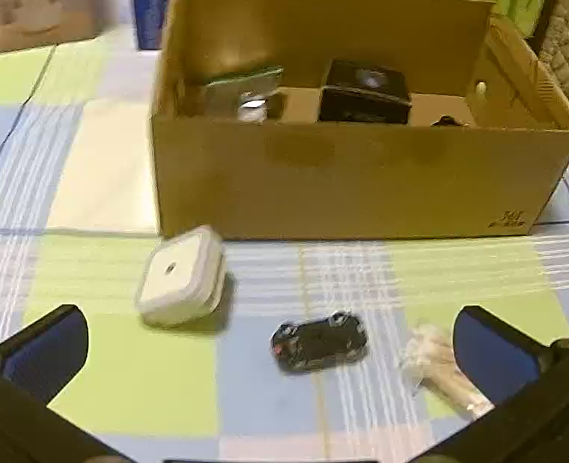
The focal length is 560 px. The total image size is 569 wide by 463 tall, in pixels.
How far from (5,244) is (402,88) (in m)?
0.375

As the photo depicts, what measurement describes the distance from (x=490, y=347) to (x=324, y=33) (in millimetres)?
481

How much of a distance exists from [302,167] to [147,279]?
0.137 meters

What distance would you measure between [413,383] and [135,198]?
0.905 feet

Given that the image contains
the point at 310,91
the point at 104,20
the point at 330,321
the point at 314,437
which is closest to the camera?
the point at 314,437

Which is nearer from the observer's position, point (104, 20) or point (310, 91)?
point (310, 91)

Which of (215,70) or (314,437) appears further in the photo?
(215,70)

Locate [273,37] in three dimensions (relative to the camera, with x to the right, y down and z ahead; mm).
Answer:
(-11, -195, 540)

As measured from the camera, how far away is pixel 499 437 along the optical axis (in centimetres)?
7.0

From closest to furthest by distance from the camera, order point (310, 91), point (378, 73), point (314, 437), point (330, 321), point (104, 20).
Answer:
point (314, 437) < point (330, 321) < point (378, 73) < point (310, 91) < point (104, 20)

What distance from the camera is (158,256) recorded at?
16.03 inches

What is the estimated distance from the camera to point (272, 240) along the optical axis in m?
0.463

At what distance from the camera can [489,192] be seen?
43.3 centimetres

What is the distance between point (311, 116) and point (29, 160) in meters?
0.284

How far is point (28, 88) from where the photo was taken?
55.0 centimetres

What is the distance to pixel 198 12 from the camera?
0.508 meters

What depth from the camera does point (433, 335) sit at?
395 mm

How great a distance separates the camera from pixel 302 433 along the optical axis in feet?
1.171

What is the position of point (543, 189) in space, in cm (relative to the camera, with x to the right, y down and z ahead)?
(22.0, -3.2, 43.8)

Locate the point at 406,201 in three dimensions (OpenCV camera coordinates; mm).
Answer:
(96, -23, 433)

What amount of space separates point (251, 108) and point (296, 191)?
0.350 feet

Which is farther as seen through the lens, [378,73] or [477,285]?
[378,73]

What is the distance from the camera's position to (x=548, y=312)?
0.437m
